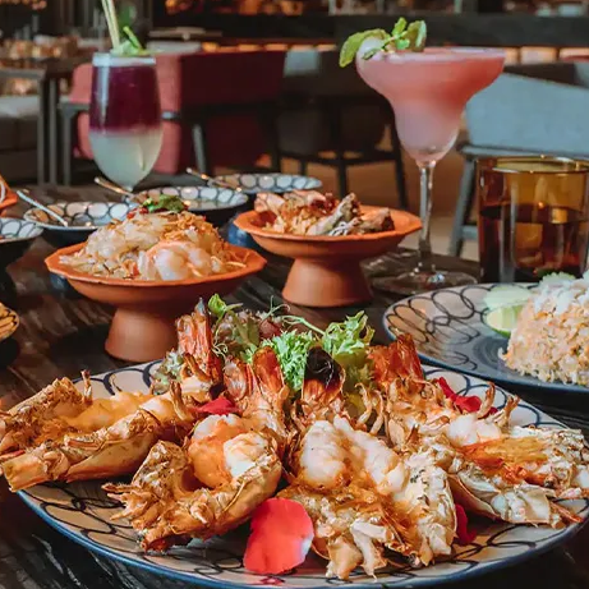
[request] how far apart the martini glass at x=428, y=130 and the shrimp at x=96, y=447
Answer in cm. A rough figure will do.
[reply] Around 70 cm.
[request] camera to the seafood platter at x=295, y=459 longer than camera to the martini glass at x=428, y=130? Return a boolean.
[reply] False
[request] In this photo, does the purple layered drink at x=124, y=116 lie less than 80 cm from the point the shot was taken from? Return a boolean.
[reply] False
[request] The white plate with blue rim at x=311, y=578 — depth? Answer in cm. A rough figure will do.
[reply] Maybe 75 cm.
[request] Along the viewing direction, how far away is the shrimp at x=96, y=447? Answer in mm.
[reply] Roughly 811 mm.
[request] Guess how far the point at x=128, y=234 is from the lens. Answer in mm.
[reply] Depth: 1134 mm.
